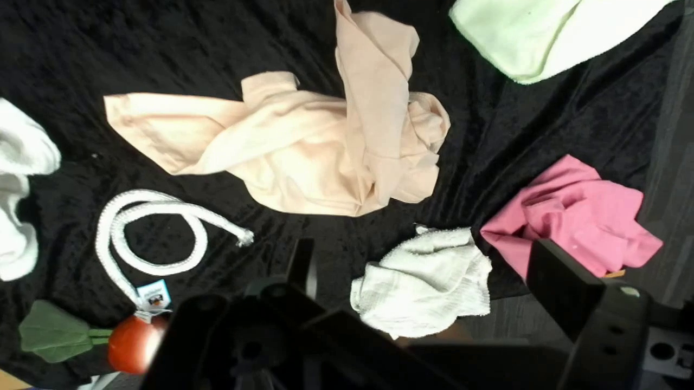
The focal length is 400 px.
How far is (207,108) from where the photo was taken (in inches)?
16.59

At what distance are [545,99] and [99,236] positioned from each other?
548mm

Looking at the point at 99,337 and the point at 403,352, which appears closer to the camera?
the point at 403,352

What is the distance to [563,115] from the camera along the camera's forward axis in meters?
0.461

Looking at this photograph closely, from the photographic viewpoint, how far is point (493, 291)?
588 millimetres

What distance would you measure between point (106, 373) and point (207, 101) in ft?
1.523

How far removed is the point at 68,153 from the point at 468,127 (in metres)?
0.448

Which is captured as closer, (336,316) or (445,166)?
(336,316)

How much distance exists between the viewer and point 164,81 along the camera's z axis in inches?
16.16

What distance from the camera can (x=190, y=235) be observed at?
19.55 inches

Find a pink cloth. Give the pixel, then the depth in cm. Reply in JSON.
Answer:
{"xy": [590, 216], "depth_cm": 48.9}

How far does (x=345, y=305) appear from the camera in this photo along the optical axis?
0.577 metres

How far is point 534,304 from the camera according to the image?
1.867 metres

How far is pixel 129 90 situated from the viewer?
41.1cm

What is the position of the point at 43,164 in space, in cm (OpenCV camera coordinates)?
(-31.4, -3.3, 40.9)

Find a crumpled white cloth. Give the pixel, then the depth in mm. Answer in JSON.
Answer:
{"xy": [425, 292], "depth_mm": 503}

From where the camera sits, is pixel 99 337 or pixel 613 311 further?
pixel 99 337

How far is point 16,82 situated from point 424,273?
1.603ft

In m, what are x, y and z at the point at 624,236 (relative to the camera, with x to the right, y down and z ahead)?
(0.362, 0.052, 0.523)
